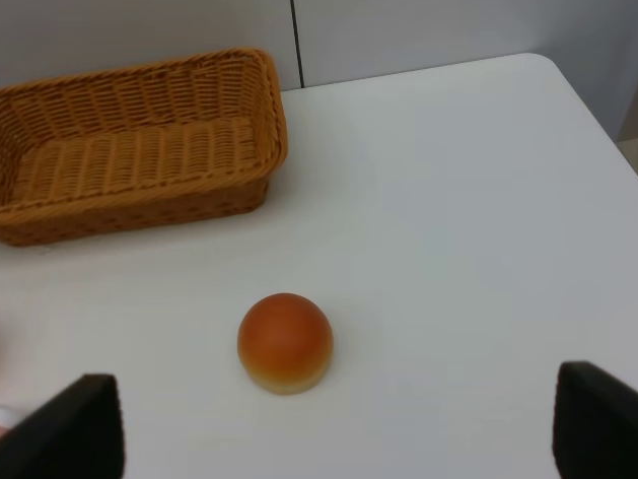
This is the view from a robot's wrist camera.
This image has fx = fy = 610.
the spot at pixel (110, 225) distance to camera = 537 mm
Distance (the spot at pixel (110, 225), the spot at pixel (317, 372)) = 242 mm
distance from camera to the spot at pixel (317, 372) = 416 mm
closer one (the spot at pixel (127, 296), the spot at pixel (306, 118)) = The spot at pixel (127, 296)
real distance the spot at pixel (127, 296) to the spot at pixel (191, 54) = 276 mm
